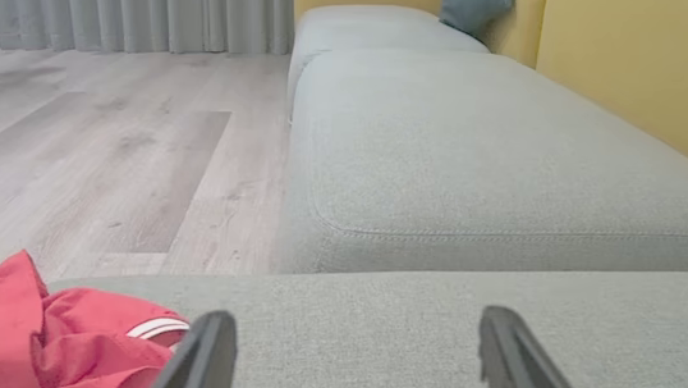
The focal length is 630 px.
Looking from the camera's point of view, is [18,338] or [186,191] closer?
[18,338]

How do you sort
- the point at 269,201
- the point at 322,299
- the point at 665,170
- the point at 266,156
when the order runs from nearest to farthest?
the point at 322,299
the point at 665,170
the point at 269,201
the point at 266,156

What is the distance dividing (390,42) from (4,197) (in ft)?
3.50

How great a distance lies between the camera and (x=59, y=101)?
2551 mm

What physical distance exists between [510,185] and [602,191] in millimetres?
104

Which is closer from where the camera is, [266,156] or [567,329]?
[567,329]

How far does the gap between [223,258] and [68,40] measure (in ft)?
9.70

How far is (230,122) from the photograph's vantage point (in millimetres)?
2349

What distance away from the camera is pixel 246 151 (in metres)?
2.02

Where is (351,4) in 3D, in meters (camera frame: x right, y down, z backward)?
(0.032, -0.821, -2.863)

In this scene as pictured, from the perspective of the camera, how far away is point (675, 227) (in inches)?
26.13

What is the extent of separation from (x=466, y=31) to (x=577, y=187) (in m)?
1.43

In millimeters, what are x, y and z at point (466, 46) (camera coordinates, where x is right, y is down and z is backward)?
(339, -403, -1792)

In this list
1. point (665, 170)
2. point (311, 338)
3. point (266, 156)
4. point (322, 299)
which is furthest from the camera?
point (266, 156)

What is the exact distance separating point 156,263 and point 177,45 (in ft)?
9.06

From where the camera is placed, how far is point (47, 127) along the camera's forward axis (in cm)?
222.1

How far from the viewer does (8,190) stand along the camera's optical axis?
1644 mm

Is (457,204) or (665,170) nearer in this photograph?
(457,204)

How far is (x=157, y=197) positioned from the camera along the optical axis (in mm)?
1628

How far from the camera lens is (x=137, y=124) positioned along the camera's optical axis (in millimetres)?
2265

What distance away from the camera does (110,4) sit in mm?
3700

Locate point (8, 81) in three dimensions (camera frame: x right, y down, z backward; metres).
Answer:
(-1.506, -0.500, -2.885)

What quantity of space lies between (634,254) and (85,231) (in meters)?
1.18
